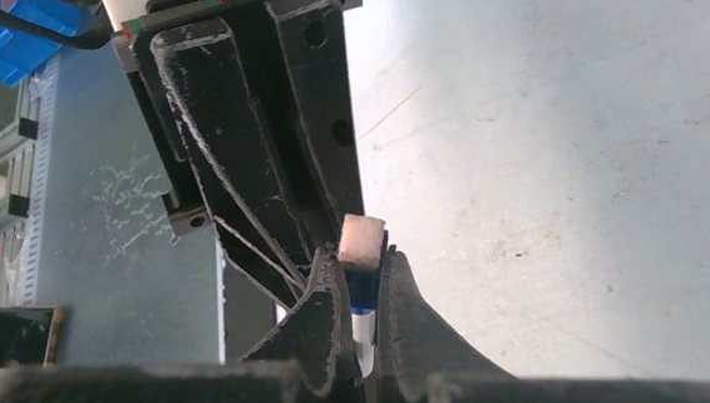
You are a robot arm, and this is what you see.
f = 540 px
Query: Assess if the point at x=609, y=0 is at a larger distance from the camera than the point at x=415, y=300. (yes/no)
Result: Yes.
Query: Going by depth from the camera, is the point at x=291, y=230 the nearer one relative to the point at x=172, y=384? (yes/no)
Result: No.
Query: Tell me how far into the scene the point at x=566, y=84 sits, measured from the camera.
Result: The camera is 35.8 centimetres from the point at x=566, y=84.
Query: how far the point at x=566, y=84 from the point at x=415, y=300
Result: Around 30.2 centimetres.
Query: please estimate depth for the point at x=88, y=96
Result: Estimated at 74.4 centimetres.
